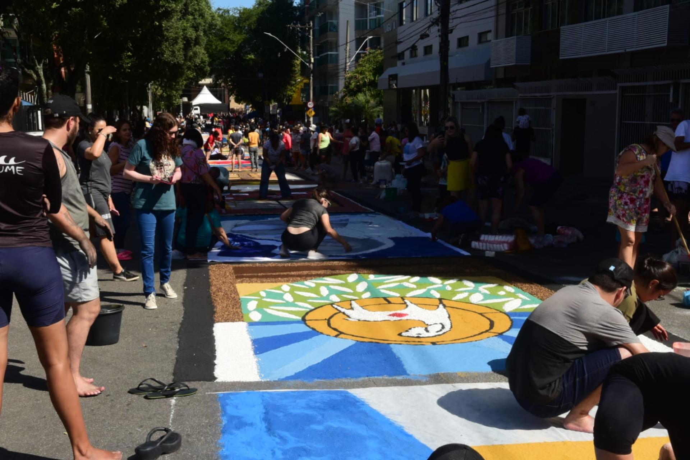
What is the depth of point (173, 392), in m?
5.29
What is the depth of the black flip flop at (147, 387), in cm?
534.8
